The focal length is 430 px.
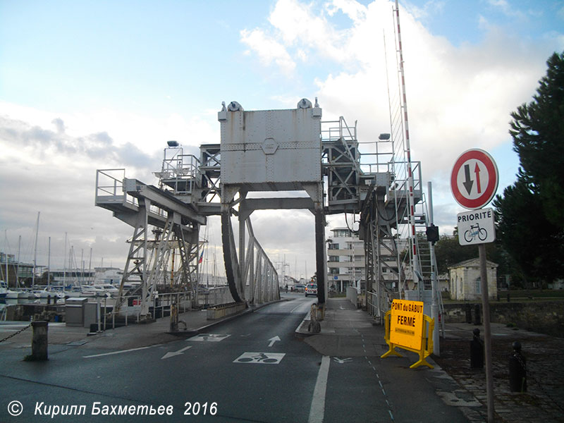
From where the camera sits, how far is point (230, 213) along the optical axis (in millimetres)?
21531

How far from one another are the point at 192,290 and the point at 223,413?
2057 centimetres

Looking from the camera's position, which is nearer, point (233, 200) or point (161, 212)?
point (233, 200)

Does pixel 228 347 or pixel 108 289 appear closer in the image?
pixel 228 347

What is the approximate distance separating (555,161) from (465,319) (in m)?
15.5

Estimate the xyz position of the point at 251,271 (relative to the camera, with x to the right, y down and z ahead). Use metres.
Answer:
(-1.99, 3.86, 27.58)

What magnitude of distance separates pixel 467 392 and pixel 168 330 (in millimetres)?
11258

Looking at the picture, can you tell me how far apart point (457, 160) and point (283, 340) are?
9.73 meters

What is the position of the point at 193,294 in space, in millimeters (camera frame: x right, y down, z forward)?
(-5593, 5237, 26922)

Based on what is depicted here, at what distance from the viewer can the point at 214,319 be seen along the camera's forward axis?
1909 cm

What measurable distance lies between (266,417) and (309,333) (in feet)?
29.0

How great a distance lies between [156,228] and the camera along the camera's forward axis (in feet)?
85.7

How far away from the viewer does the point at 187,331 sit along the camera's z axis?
49.9 ft

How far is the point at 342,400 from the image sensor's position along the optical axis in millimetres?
7227

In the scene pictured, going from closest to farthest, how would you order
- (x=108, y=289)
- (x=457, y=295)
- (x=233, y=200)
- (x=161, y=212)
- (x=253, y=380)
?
1. (x=253, y=380)
2. (x=233, y=200)
3. (x=161, y=212)
4. (x=457, y=295)
5. (x=108, y=289)

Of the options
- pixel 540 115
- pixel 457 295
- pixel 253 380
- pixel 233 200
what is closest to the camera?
pixel 253 380

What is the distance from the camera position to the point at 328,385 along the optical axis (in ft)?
26.9

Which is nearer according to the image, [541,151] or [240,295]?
[541,151]

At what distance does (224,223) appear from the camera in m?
21.1

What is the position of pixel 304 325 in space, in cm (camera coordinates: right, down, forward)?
(90, 462, 1727)

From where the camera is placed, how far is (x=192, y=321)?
19094 millimetres

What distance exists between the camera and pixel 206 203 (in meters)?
25.4

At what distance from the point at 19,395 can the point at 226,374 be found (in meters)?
3.79
